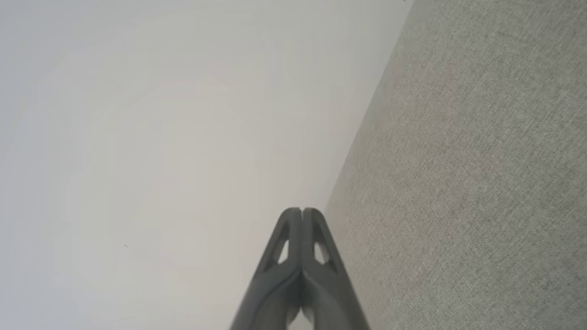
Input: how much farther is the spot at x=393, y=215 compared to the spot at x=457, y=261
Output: 8.2 cm
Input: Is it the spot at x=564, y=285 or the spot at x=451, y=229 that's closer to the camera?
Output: the spot at x=564, y=285
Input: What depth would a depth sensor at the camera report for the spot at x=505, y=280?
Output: 16.8 cm
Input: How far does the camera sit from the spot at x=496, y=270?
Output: 17.4 cm
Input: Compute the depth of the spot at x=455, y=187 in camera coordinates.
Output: 21.2 cm
